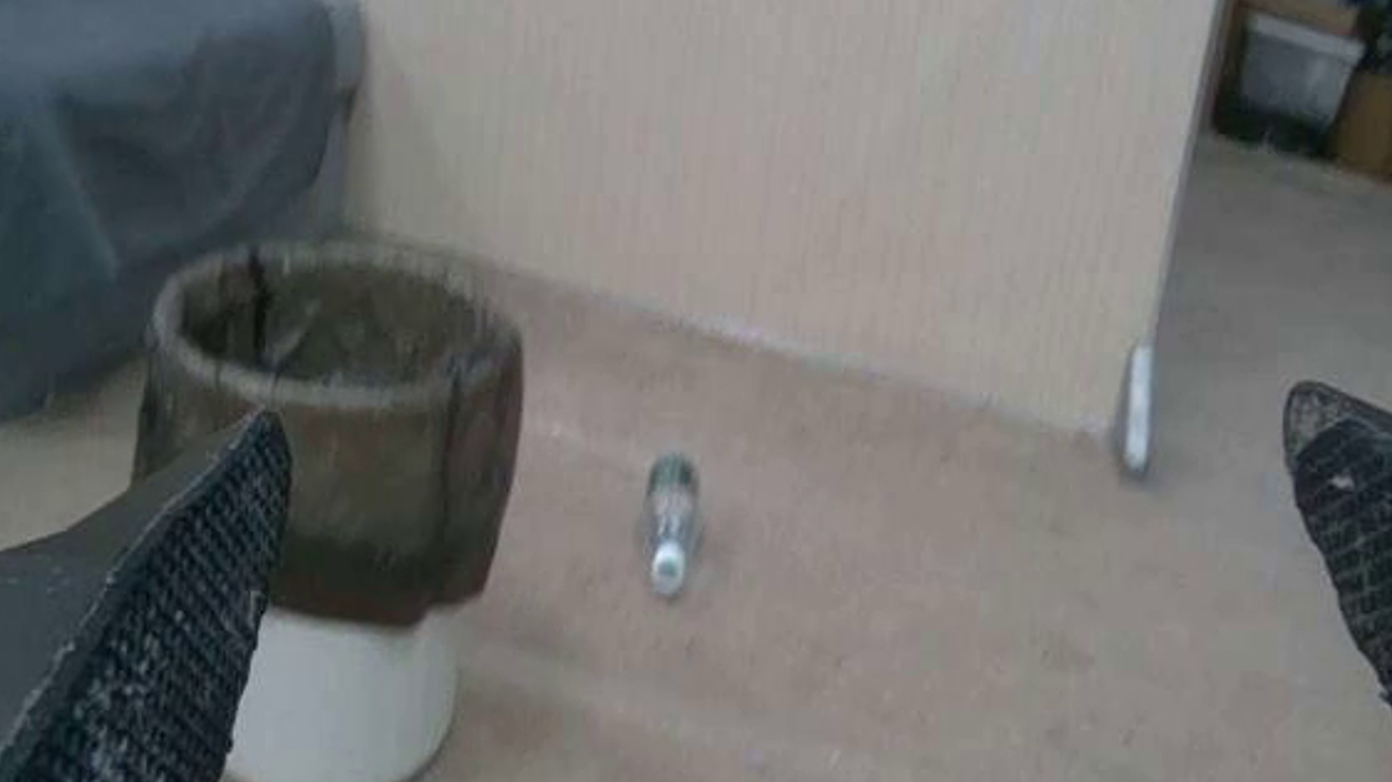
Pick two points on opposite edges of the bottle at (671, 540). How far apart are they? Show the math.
True size ≈ 13.4 cm
Endpoints: (671, 455), (671, 594)
Size in pixels = 594 - 455 = 139 px
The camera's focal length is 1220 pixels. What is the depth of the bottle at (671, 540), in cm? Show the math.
Depth = focal length · true size / size in pixels = 1220 · 13.4 / 139 = 117.6 cm
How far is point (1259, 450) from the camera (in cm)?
178.0
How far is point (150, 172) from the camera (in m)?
1.304
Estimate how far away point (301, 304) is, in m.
0.961
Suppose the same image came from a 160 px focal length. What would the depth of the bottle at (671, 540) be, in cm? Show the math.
Depth = focal length · true size / size in pixels = 160 · 13.4 / 139 = 15.4 cm
